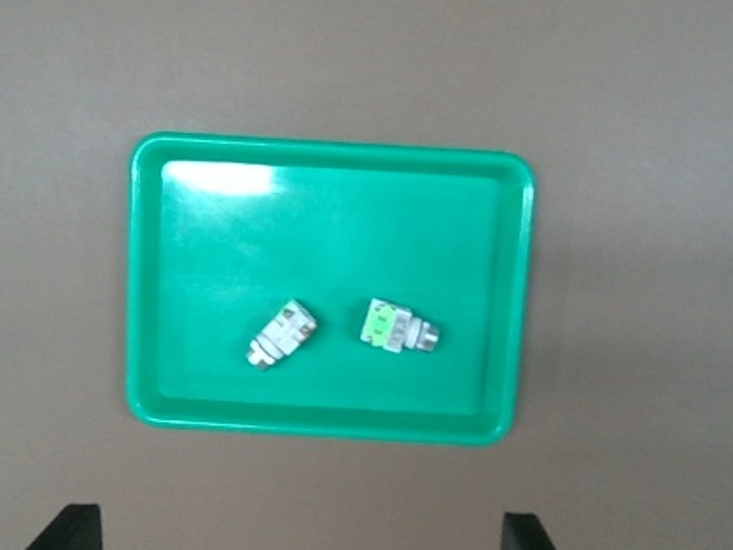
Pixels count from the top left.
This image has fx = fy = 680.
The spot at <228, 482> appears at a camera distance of 24.2 inches.
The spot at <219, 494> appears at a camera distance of 24.3 inches.
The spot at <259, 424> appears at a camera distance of 23.2 inches.
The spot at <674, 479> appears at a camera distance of 24.9 inches.
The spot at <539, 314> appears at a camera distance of 24.0 inches.
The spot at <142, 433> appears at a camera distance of 23.9 inches.
